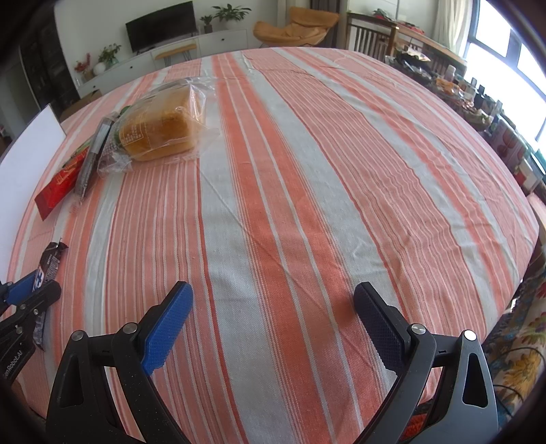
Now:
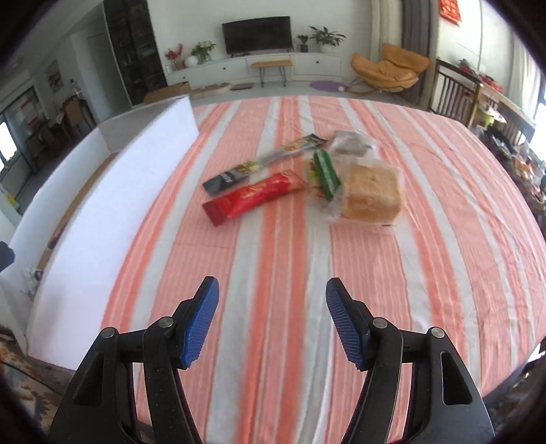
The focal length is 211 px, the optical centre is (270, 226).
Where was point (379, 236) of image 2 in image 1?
[175, 166]
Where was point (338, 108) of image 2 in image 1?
[196, 65]
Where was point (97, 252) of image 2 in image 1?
out of view
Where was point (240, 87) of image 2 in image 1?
hidden
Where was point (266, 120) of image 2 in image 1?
[119, 101]
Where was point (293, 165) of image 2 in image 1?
hidden
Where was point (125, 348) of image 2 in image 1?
on the gripper
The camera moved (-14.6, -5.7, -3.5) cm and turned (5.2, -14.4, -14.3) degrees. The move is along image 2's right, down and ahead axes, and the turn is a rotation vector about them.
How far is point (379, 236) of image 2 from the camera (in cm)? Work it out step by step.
Same point in image 1: (175, 166)
Lens distortion: too large to triangulate
Depth ≈ 21.1 cm
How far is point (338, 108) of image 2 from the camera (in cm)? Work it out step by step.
Same point in image 1: (196, 65)
Lens distortion: too large to triangulate
Depth ≈ 42.9 cm
